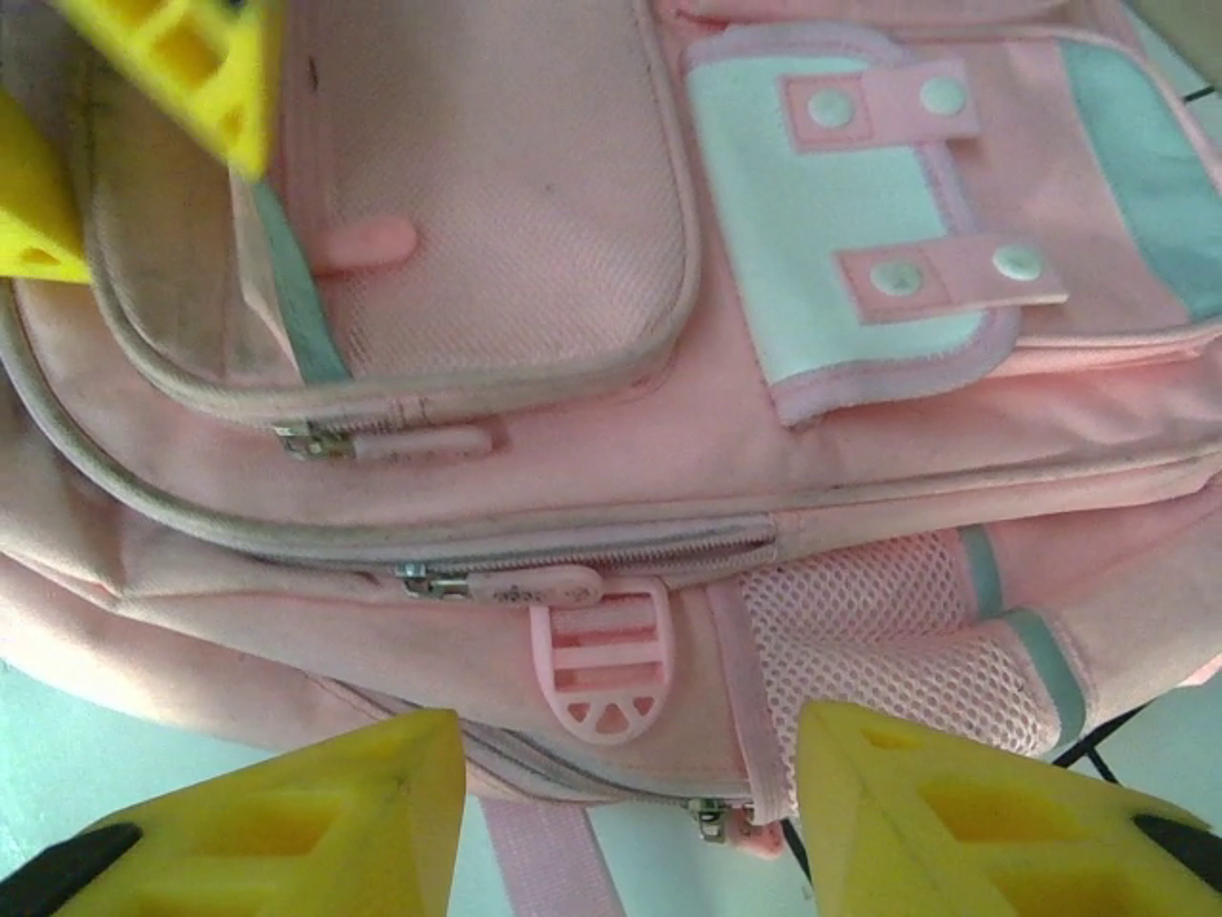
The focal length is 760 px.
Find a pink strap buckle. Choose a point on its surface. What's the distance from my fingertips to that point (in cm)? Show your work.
Where the fingertips would meet: at (627, 745), depth: about 9.3 cm
Pink strap buckle: at (604, 658), depth: about 17.0 cm
Forward = object depth - fingertip depth = 17.0 - 9.3 = 7.7 cm
Right of the fingertips: about -0.3 cm
Down from the fingertips: about 0.9 cm
Straight-line distance = sqrt(forward^2 + right^2 + down^2) = sqrt(7.7^2 + (-0.3)^2 + 0.9^2) = 7.8 cm
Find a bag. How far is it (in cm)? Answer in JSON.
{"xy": [753, 367], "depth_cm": 18.2}
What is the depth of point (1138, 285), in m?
0.213
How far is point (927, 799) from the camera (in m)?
0.068
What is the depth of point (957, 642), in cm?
18.6
